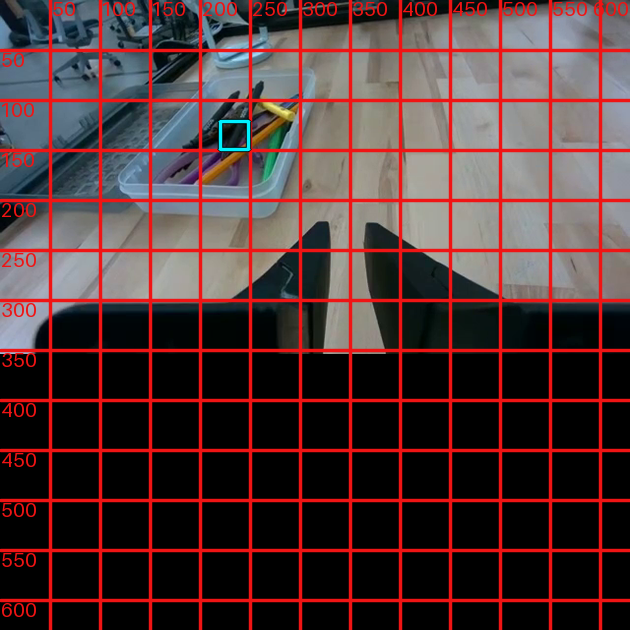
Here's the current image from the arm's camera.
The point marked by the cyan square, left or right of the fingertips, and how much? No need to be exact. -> Left: 9 cm
